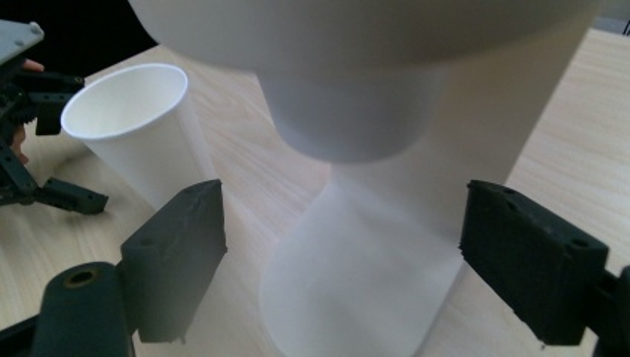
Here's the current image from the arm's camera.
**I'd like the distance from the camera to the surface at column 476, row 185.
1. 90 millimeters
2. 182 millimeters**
1.

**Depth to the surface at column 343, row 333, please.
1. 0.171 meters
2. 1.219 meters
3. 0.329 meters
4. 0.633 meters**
1.

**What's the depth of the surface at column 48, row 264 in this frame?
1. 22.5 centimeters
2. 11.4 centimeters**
1.

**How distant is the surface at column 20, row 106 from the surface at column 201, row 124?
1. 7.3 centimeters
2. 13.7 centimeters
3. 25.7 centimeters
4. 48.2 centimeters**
2.

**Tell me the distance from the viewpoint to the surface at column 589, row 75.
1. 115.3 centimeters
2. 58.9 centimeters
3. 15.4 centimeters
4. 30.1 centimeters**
4.

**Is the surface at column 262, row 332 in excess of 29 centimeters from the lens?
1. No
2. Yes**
1.

